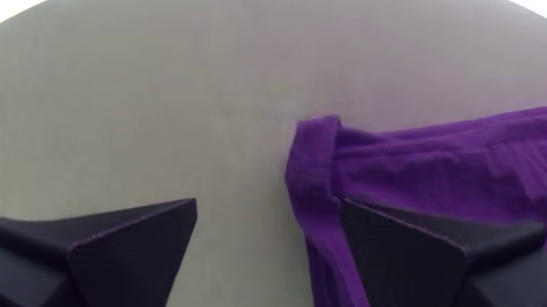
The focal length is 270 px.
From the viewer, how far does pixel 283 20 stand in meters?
0.176

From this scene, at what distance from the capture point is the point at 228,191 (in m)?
0.156

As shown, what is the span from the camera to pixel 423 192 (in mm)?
141

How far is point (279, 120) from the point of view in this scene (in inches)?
6.49

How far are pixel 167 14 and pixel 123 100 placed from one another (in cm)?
7.1

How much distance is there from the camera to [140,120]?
0.157 metres

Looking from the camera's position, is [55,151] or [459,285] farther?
[55,151]

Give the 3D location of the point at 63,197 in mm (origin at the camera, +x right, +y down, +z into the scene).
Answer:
(-141, 33, 143)

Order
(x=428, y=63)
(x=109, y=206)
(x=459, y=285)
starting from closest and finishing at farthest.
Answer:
(x=459, y=285) < (x=109, y=206) < (x=428, y=63)

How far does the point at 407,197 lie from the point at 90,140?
0.200 meters

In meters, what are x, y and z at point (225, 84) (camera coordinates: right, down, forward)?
(-0.030, -0.043, 0.165)

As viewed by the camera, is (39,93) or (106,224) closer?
(106,224)

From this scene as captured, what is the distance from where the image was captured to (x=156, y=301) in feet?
0.250

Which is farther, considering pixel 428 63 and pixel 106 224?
pixel 428 63

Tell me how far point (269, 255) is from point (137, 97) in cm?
12.8

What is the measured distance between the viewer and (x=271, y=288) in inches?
5.87

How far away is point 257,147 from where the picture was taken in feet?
0.529

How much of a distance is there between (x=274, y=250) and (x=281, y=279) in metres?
0.019

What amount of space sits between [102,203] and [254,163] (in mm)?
100

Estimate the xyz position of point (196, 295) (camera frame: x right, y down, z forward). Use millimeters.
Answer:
(-45, 86, 144)

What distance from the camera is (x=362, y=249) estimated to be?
9.1cm

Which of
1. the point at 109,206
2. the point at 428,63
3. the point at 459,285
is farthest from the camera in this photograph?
the point at 428,63

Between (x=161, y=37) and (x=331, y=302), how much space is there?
203 millimetres
